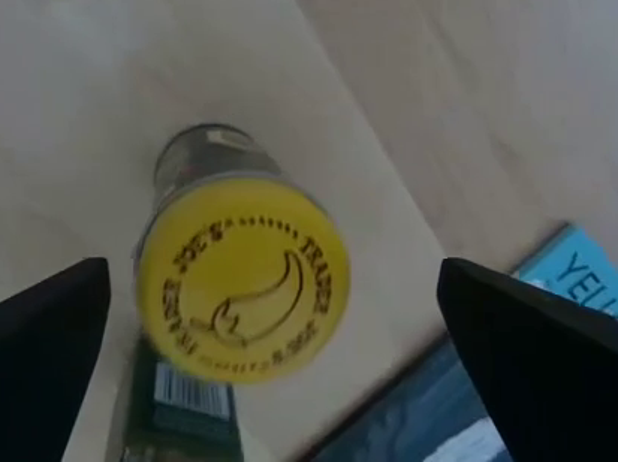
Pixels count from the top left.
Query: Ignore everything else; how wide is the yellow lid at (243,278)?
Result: 46 mm.
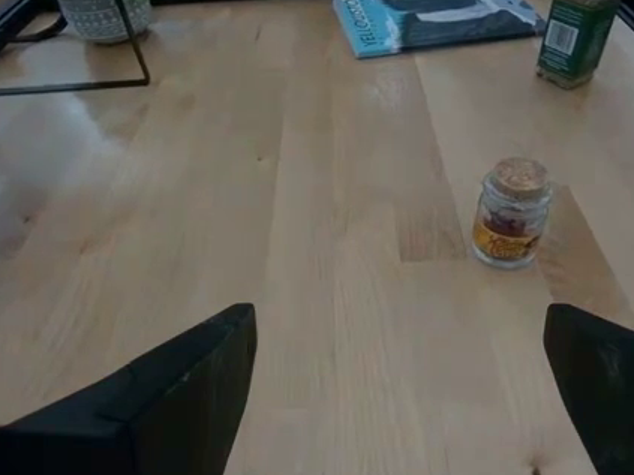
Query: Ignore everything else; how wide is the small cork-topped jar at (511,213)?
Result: 39 mm.
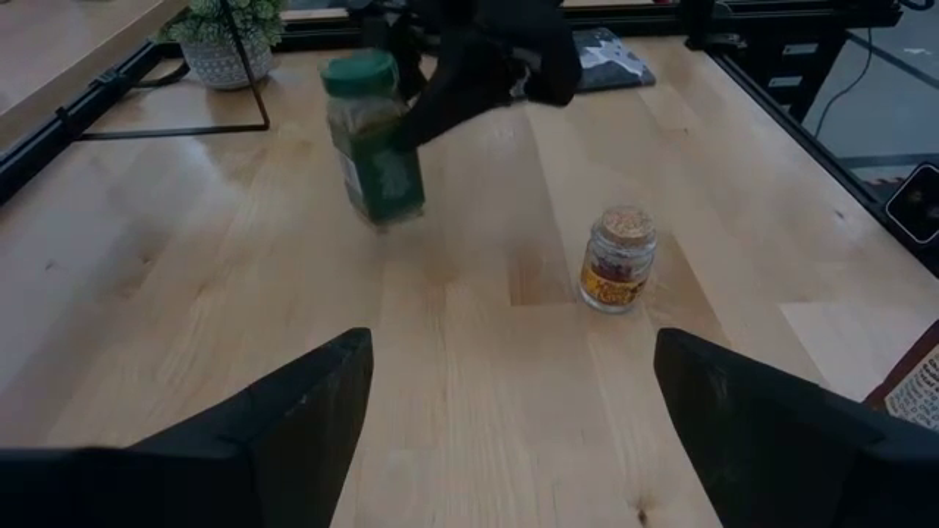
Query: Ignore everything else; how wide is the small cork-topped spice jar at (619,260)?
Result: 40 mm.
